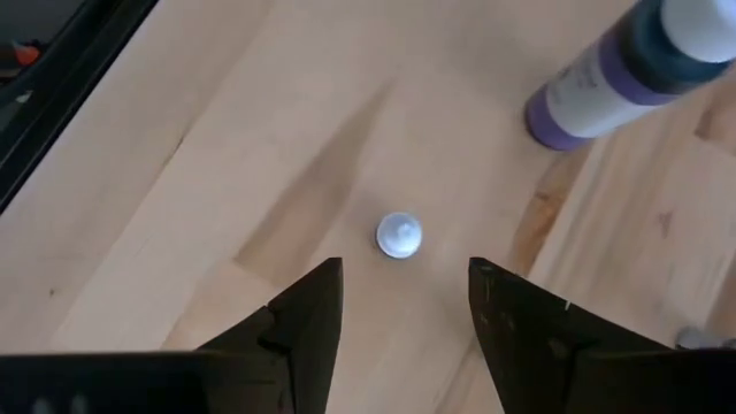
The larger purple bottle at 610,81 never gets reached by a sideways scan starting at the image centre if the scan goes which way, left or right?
left
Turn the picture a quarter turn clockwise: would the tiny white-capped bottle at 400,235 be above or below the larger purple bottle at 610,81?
above
